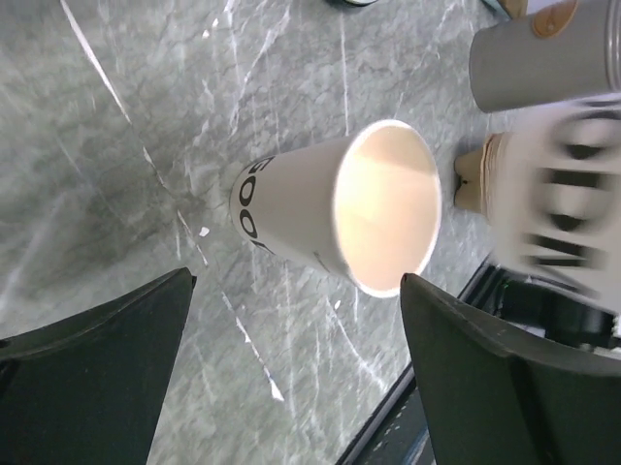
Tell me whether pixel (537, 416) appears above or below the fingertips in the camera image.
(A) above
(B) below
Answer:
B
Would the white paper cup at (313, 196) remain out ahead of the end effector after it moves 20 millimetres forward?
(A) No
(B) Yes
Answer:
B
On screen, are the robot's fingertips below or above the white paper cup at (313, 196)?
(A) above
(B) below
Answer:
B
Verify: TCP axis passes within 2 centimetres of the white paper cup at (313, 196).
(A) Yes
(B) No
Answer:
A
